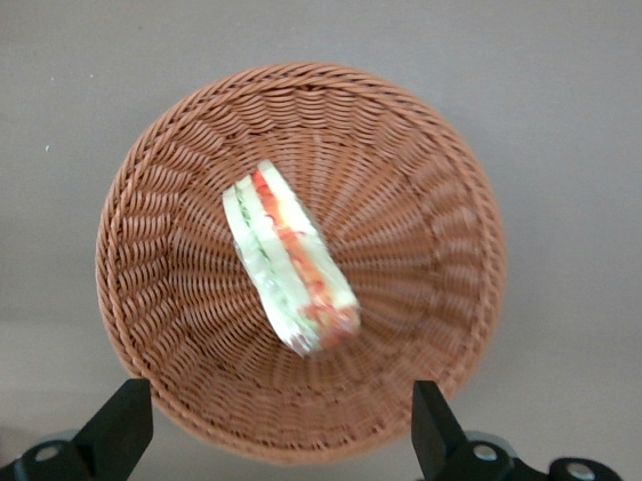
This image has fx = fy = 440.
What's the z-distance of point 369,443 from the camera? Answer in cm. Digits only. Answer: 33.1
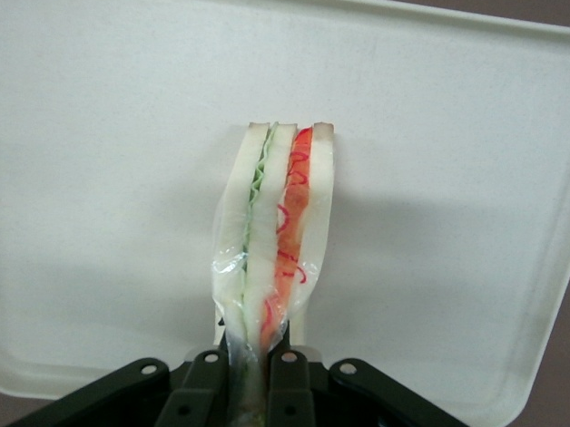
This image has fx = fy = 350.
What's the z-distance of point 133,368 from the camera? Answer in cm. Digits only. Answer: 10.9
